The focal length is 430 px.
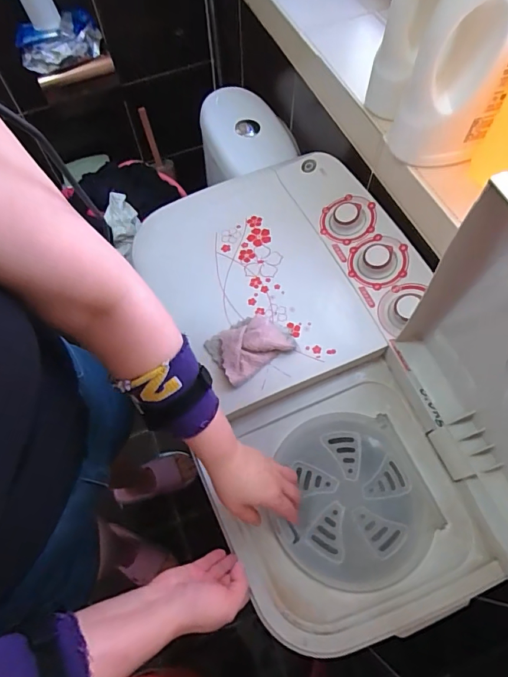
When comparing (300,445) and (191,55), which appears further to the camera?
(191,55)

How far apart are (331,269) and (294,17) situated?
1.794 ft

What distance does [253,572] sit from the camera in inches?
22.53

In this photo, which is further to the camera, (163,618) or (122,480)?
(122,480)

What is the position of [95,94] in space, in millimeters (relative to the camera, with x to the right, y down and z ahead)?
(-507, -780, 1332)

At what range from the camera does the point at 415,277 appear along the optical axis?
64.7 centimetres

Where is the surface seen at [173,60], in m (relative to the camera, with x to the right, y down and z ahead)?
(-0.261, -0.901, 1.359)

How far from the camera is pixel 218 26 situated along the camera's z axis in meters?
1.262

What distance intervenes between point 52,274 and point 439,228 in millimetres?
560

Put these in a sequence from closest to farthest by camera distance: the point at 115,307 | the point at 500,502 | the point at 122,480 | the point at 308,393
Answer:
the point at 115,307
the point at 500,502
the point at 308,393
the point at 122,480

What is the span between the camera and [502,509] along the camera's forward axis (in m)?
0.527

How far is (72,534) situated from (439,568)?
1.460 ft

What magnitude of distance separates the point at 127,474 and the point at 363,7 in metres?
1.224

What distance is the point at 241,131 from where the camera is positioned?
95.5 centimetres

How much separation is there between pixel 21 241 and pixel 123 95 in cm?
128.1

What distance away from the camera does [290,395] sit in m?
0.651

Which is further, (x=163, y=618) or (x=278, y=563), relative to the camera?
(x=278, y=563)

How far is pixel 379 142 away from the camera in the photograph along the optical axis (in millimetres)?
663

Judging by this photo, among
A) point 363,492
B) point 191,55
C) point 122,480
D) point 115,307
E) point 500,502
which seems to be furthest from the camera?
point 191,55

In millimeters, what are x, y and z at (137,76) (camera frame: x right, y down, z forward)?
(-388, -876, 1396)

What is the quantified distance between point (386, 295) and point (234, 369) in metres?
0.254

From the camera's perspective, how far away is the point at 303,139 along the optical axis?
94.3 centimetres

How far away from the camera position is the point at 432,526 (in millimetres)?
574
